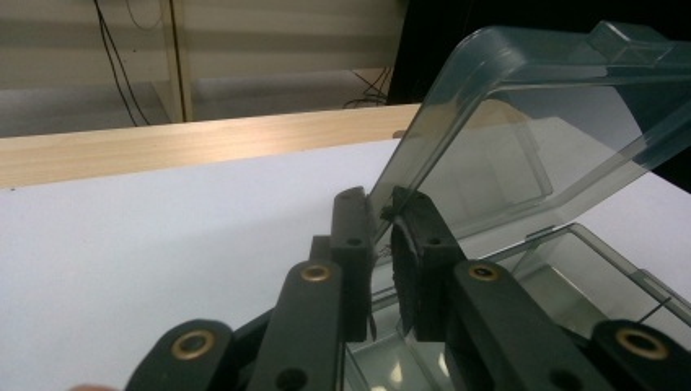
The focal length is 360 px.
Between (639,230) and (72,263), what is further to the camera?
(639,230)

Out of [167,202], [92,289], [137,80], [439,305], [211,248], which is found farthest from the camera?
[137,80]

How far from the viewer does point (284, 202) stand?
0.265m

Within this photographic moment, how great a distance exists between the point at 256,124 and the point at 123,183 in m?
0.162

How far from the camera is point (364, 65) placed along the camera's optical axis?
5.760 ft

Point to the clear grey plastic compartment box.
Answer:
(523, 147)

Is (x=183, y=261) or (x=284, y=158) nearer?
(x=183, y=261)

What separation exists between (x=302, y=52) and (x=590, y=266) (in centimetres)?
149.0

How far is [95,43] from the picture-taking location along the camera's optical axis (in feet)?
3.515

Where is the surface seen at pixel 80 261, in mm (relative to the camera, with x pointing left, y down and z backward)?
(149, 37, -197)

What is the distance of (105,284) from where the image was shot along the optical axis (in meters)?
0.189

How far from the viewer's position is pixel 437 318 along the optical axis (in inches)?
2.99

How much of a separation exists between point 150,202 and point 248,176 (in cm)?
7.1

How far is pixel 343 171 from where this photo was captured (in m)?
0.309

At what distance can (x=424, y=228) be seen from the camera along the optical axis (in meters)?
0.084

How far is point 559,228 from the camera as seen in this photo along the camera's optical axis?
0.237m

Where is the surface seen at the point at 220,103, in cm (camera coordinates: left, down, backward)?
(61.4, -45.2, -173.0)

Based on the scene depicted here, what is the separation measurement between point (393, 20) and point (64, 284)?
1.772 metres
